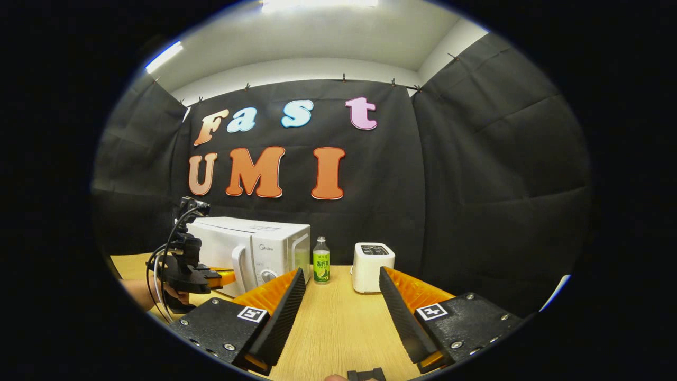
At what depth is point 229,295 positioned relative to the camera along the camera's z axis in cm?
34.6

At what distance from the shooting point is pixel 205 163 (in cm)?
81.7

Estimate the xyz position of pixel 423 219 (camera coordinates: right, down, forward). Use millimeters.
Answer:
(463, 158, 837)

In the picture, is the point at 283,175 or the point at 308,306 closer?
the point at 308,306

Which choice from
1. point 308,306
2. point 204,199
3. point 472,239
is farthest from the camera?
point 204,199

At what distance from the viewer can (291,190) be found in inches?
33.51

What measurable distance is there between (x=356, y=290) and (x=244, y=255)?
400 millimetres

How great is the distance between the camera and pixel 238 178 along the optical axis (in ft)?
2.736

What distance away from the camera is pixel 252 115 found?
0.871 metres

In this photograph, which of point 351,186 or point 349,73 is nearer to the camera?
point 351,186

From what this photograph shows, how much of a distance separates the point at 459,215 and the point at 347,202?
1.910 feet

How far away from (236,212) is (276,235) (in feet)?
2.037

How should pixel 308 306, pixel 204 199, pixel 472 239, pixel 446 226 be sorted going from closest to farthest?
pixel 308 306, pixel 472 239, pixel 446 226, pixel 204 199

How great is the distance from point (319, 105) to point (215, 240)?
97.9 centimetres

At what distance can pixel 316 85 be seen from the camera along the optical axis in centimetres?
93.0

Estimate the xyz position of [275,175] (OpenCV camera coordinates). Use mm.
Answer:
(-348, -115, 849)

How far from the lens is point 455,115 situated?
65.5 centimetres

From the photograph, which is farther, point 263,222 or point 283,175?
point 283,175

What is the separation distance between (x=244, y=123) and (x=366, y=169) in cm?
85.3

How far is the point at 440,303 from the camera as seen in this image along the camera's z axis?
0.069 m

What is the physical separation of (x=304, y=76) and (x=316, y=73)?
0.447 feet

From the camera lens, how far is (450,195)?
0.715 meters

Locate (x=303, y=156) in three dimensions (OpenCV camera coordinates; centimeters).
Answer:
(-19.7, -23.1, 86.7)
